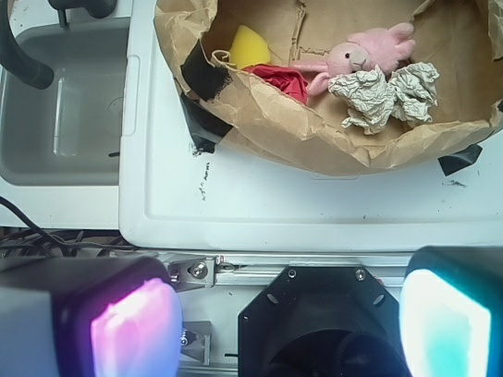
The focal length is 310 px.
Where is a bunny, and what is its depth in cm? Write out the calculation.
Position in the image: (381, 47)
Opposite edges: (308, 71), (414, 42)
Span in pixels = √((414 − 308)² + (71 − 42)²) = 110 px
Real span ≈ 9.7 cm
Depth = focal length × real span ÷ span in pixels = 310 × 9.7 ÷ 110 = 27.3 cm
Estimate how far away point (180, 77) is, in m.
0.185
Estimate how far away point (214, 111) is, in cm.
19.1
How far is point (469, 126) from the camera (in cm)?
16.7
